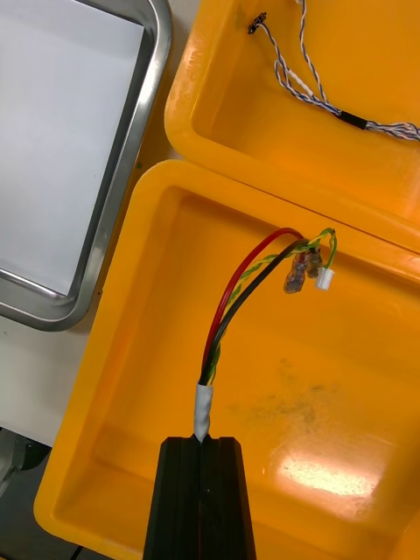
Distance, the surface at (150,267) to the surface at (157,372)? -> 9.7 cm
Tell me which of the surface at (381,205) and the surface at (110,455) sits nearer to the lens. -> the surface at (381,205)
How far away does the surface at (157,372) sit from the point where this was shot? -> 30.5 cm
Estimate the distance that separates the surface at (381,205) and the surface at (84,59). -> 24.3 cm
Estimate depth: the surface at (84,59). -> 24.9 cm
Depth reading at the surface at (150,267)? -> 27.1 cm
